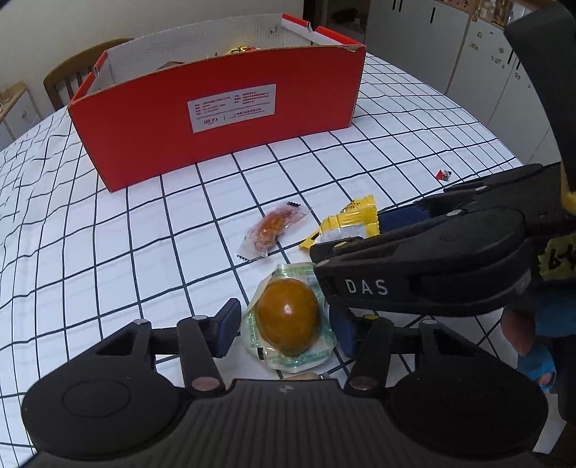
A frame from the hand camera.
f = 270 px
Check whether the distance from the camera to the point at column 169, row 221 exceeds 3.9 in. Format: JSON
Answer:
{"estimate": true}
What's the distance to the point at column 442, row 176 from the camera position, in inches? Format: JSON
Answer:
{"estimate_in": 10.0}
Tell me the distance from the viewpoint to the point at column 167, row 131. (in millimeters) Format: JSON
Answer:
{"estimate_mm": 207}
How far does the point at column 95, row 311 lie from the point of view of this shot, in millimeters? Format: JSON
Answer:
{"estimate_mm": 164}
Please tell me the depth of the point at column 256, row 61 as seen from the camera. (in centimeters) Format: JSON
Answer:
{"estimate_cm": 18.3}
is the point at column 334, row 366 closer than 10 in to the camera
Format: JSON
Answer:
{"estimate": true}
